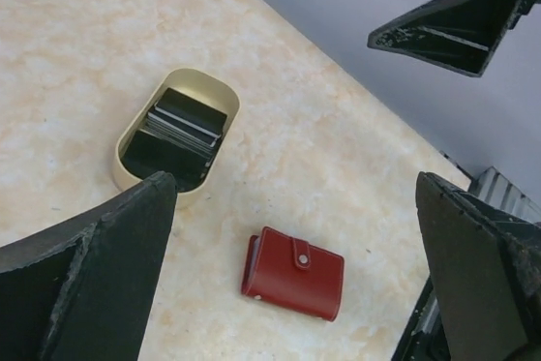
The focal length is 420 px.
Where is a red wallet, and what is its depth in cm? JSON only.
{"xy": [294, 271], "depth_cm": 44.8}
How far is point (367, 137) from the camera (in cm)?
68.3
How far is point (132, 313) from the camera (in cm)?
11.0
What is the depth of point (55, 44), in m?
0.53
